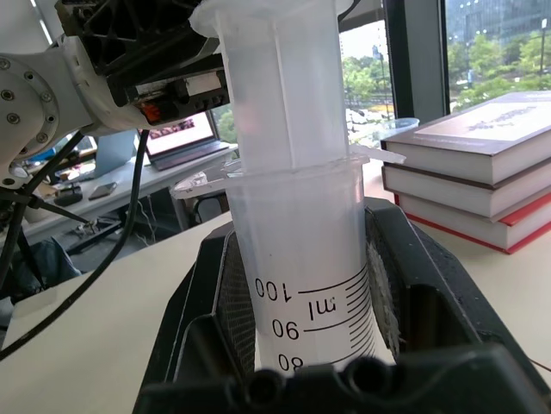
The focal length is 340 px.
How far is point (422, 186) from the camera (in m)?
0.435
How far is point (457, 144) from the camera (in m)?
0.386
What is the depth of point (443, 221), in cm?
42.3
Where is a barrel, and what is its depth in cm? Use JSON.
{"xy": [301, 250], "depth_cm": 7.6}
